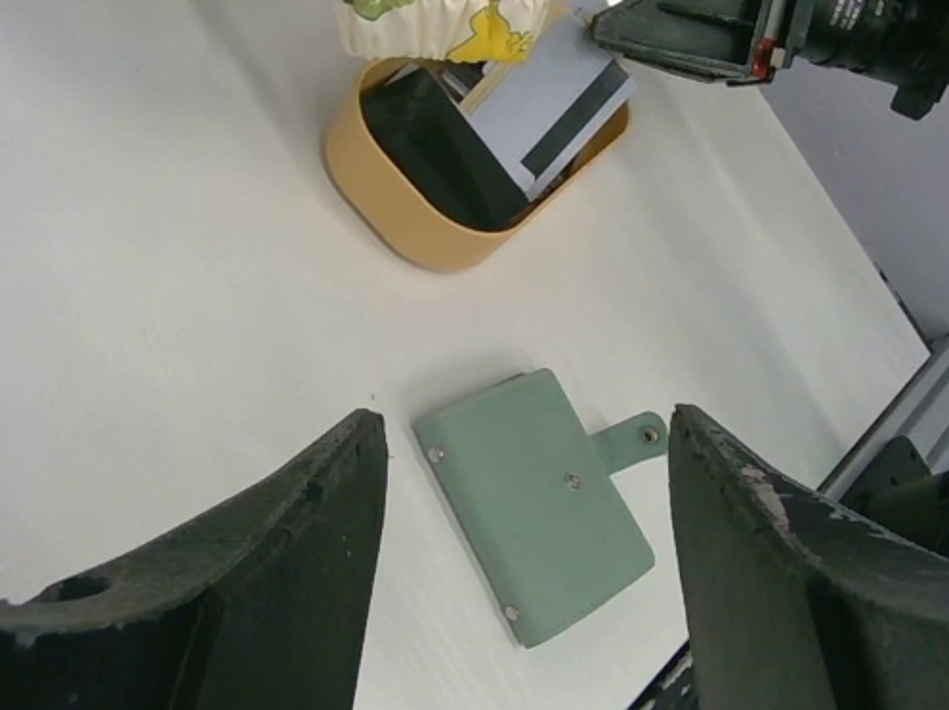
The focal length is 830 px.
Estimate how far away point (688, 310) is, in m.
0.50
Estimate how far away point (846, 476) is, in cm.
52.7
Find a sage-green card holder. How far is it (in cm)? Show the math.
Pixel: (526, 472)
Edge pixels: (514, 378), (618, 591)
Apparent size = sqrt((618 - 514)^2 + (591 - 378)^2) = 237 px
True size: about 10.4 cm
Distance = focal length * true size / apparent size = 830 * 10.4 / 237 = 36.4 cm
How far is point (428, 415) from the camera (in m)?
0.36
